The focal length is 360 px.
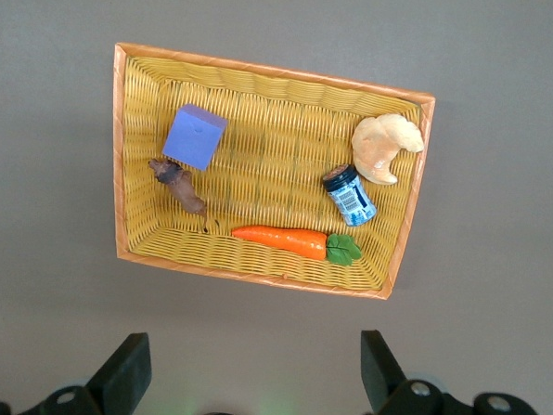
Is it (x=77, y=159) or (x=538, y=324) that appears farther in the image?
(x=538, y=324)

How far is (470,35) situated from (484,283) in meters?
0.369

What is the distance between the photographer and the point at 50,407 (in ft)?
0.327

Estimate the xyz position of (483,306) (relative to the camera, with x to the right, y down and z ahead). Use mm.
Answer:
(337, 161, 575)

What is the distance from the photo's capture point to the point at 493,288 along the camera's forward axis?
0.566 meters

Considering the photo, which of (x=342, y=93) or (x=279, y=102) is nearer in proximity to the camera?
(x=342, y=93)

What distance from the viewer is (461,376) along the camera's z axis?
2.015ft

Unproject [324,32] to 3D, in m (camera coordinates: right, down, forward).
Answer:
(0.063, -0.232, 0.470)

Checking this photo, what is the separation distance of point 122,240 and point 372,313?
400 mm

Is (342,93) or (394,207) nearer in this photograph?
(342,93)

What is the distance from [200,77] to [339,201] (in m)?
0.243

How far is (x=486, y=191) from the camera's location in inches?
20.54

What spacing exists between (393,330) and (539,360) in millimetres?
259

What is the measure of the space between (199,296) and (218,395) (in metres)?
0.200

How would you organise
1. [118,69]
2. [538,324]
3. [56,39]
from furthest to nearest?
1. [538,324]
2. [56,39]
3. [118,69]

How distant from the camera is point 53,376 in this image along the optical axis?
64.0 cm

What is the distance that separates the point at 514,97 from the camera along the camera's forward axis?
484mm

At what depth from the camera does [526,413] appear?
91mm

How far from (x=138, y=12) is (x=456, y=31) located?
1.373 feet

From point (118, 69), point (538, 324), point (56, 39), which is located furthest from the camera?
point (538, 324)

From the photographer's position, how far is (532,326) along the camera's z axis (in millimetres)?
583

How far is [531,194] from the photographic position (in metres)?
0.521

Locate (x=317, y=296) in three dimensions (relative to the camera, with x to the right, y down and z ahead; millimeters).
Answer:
(66, 144, 579)
